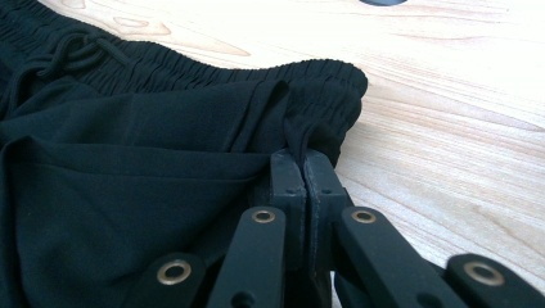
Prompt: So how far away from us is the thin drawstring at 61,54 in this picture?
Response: Maybe 18.8 centimeters.

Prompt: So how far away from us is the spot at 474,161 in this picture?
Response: Maybe 14.6 centimeters.

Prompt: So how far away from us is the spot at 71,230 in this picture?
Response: Maybe 12.6 centimeters.

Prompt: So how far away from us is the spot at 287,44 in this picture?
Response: Maybe 20.1 centimeters.

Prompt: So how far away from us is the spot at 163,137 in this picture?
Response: Maybe 14.1 centimeters.

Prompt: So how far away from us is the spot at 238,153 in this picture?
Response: Maybe 12.8 centimeters.

